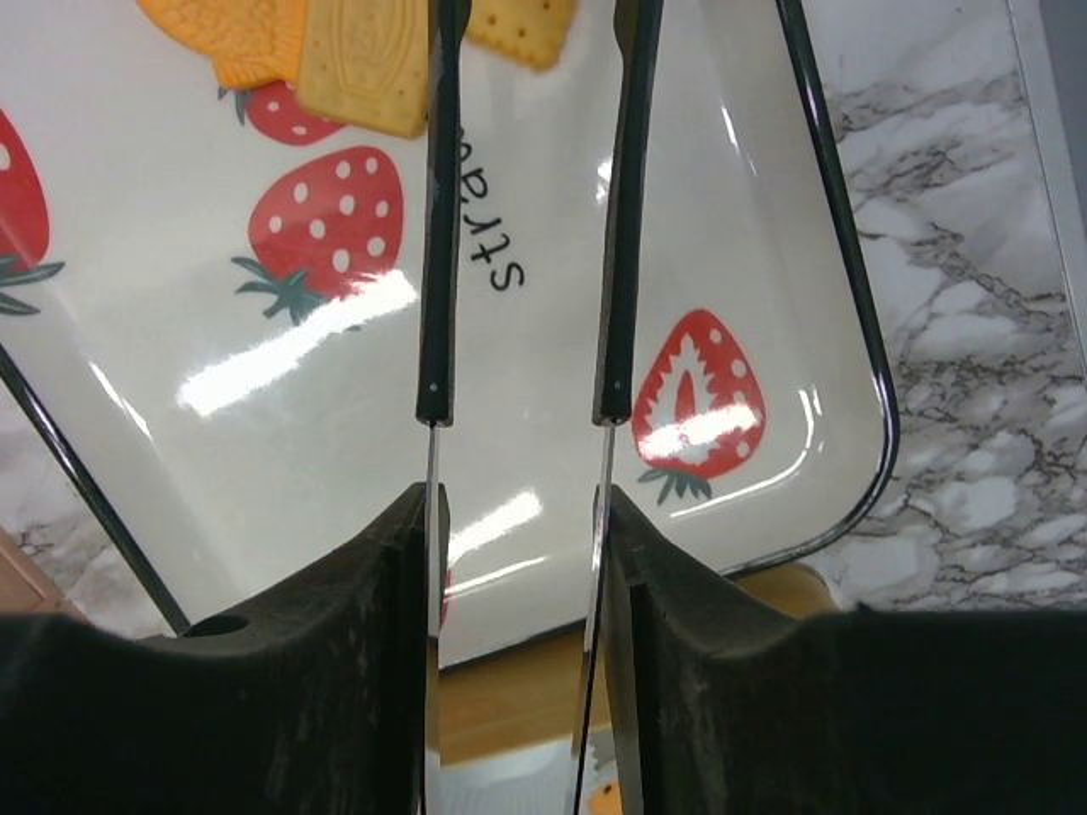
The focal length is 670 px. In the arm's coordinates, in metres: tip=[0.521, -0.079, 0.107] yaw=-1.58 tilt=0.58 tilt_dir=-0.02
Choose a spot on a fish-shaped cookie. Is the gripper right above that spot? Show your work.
Fish-shaped cookie: at (250, 38)
Where the gripper would land: (532, 400)
Offset right in the picture ~ -0.074 m
Offset up in the picture ~ 0.111 m
Picture right, in the arm's axes = (cos(yaw), sin(yaw)) = (cos(-1.58), sin(-1.58)) = (-0.009, -1.000)
Picture up, in the arm's axes = (-sin(yaw), cos(yaw)) = (1.000, -0.009)
Move = offset right * picture right + offset up * picture up = -0.074 * (-0.009, -1.000) + 0.111 * (1.000, -0.009) = (0.112, 0.073) m
Goal = tip + move = (0.521, -0.079) + (0.112, 0.073) = (0.633, -0.006) m
Distance to move = sqrt(0.112**2 + 0.073**2) = 0.134 m
Lined up (within 0.02 m)? 0.134 >= 0.02, so no
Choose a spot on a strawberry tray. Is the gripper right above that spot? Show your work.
Strawberry tray: at (213, 247)
Where the gripper would land: (532, 400)
Offset right in the picture ~ -0.102 m
Offset up in the picture ~ 0.055 m
Picture right, in the arm's axes = (cos(yaw), sin(yaw)) = (cos(-1.58), sin(-1.58)) = (-0.009, -1.000)
Picture up, in the arm's axes = (-sin(yaw), cos(yaw)) = (1.000, -0.009)
Move = offset right * picture right + offset up * picture up = -0.102 * (-0.009, -1.000) + 0.055 * (1.000, -0.009) = (0.056, 0.102) m
Goal = tip + move = (0.521, -0.079) + (0.056, 0.102) = (0.577, 0.023) m
Distance to move = sqrt(0.056**2 + 0.102**2) = 0.116 m
Lined up (within 0.02 m)? 0.116 >= 0.02, so no
